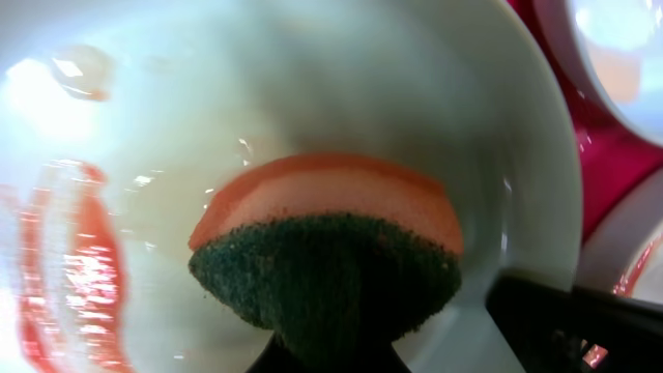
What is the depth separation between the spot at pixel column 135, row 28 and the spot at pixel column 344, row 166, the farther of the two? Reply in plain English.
The spot at pixel column 344, row 166 sits deeper in the scene than the spot at pixel column 135, row 28, by 0.021 meters.
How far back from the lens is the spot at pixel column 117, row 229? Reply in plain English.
The spot at pixel column 117, row 229 lies at roughly 0.082 meters from the camera.
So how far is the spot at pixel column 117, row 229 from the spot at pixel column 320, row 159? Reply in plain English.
The spot at pixel column 320, row 159 lies at a distance from the spot at pixel column 117, row 229 of about 0.053 meters.
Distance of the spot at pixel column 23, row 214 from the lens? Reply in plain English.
The depth at the spot at pixel column 23, row 214 is 0.073 meters.
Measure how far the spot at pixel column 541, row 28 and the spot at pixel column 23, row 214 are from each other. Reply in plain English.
Between the spot at pixel column 541, row 28 and the spot at pixel column 23, row 214, the distance is 0.142 meters.
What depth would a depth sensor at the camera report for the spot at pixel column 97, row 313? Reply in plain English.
The image puts the spot at pixel column 97, row 313 at a depth of 0.087 meters.
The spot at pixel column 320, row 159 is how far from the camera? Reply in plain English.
From the look of it, the spot at pixel column 320, row 159 is 0.089 meters from the camera.
